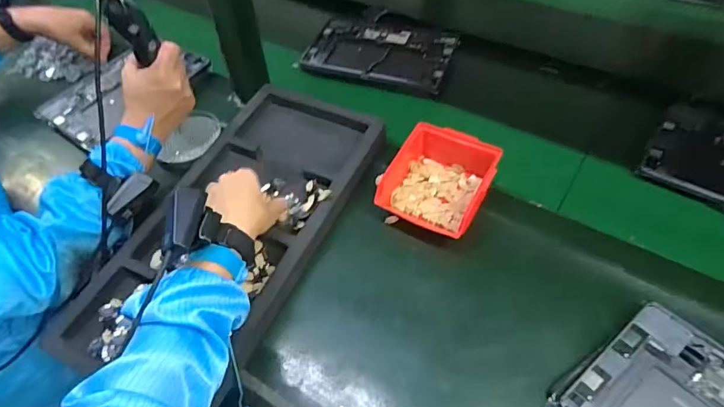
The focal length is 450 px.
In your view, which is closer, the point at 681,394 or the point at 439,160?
the point at 681,394

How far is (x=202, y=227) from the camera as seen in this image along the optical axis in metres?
0.432

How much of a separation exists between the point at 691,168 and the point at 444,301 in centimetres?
41.9

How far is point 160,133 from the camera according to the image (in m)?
0.618

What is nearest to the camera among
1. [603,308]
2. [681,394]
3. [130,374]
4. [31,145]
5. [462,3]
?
[130,374]

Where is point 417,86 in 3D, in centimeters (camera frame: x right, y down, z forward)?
(9.2, -19.3, 75.6)

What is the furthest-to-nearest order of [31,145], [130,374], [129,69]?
[31,145] → [129,69] → [130,374]

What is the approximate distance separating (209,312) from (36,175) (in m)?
0.524

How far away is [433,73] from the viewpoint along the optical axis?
75.1 centimetres

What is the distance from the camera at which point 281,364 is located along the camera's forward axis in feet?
1.661

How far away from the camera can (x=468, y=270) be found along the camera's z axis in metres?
0.583

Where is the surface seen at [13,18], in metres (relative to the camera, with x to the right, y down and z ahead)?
(-0.588, -0.312, 0.755)

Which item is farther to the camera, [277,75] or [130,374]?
[277,75]

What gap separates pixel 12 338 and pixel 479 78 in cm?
111.4

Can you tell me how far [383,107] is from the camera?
87.4cm

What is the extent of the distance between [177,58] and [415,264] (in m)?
0.421

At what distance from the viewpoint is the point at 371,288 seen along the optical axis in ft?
1.872

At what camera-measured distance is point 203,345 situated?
0.393m

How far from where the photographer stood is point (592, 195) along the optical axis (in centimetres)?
70.3

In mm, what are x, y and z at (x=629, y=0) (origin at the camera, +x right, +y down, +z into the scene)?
(643, -489, 1122)

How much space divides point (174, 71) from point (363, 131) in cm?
27.2

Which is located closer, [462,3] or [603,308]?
[603,308]

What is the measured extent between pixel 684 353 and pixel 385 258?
332 millimetres
